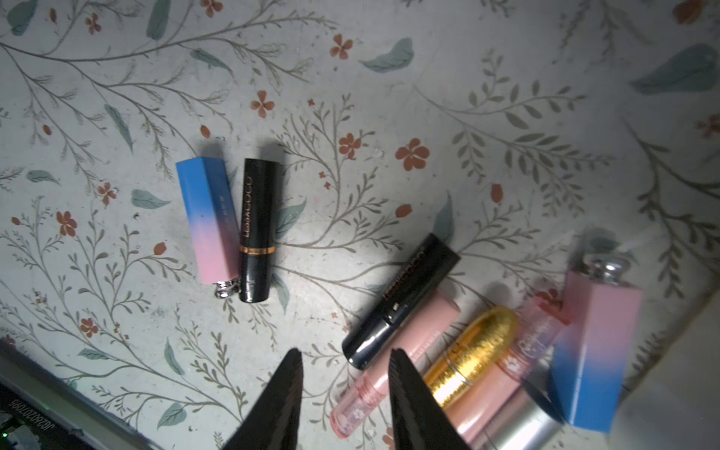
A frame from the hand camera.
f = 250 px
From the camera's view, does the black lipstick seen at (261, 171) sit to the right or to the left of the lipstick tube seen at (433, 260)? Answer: left
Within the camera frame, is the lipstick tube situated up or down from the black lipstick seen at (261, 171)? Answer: down
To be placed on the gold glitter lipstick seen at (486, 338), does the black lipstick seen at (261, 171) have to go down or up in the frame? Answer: down
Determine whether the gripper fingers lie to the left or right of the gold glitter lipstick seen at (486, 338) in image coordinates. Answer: left
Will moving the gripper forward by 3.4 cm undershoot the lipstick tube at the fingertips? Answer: yes
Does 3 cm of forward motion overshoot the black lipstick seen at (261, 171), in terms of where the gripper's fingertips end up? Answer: no
